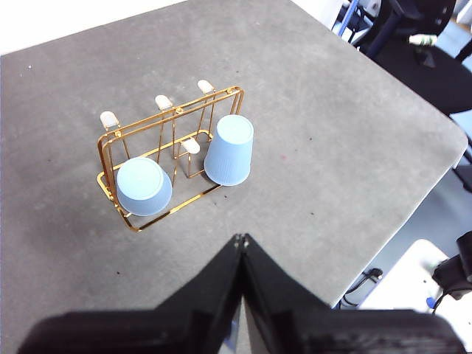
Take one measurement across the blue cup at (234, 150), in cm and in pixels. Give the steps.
Physical span ~ 6.7 cm
Opposite edges: (209, 147), (251, 152)
Apparent span = sqrt((251 - 209)**2 + (152 - 147)**2) = 42 px
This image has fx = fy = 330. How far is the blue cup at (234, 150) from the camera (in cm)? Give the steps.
Depth = focal length * physical span / apparent span = 330 * 6.7 / 42 = 52.6 cm
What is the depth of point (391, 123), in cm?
82.0
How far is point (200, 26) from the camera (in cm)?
88.6
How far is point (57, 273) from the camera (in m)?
0.486
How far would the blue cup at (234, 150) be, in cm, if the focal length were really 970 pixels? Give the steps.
Depth = focal length * physical span / apparent span = 970 * 6.7 / 42 = 154.7 cm
